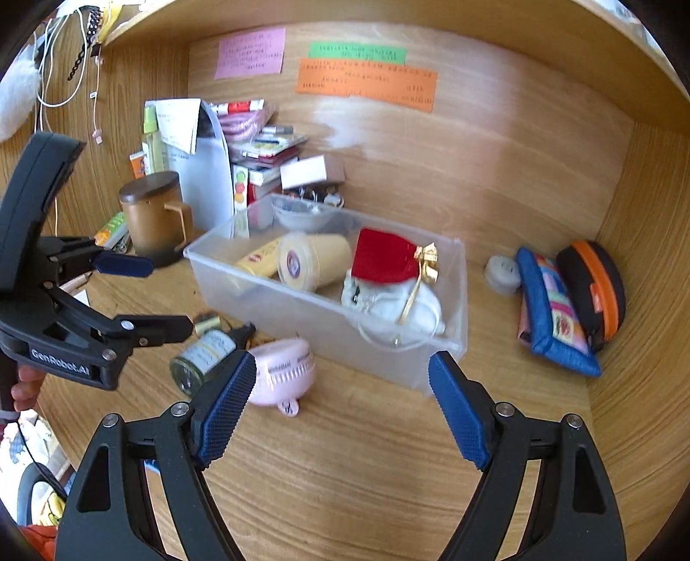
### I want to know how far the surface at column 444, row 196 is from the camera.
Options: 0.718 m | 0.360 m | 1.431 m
0.360 m

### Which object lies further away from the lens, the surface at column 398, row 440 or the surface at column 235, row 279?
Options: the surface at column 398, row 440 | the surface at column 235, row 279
the surface at column 235, row 279

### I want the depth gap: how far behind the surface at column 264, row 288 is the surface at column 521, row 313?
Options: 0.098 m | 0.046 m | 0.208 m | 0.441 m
0.098 m

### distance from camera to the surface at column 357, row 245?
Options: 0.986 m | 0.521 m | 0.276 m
0.276 m

